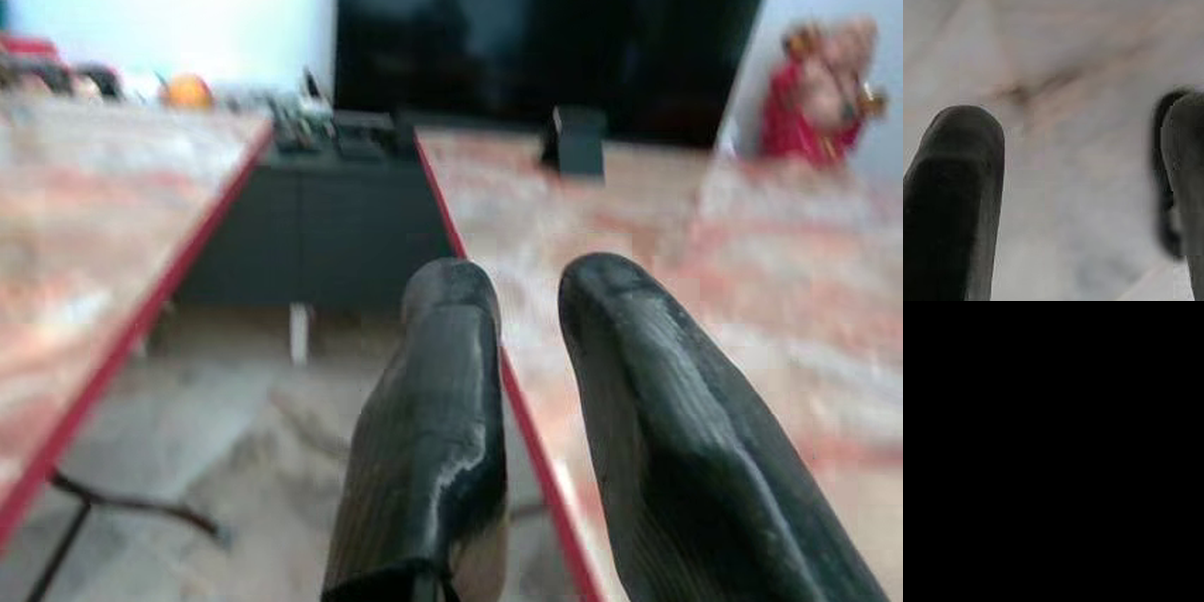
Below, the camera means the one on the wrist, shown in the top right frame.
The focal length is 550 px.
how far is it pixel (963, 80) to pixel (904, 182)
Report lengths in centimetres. about 57 centimetres
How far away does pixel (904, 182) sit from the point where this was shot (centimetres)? about 7 centimetres
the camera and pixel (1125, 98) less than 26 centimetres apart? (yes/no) no
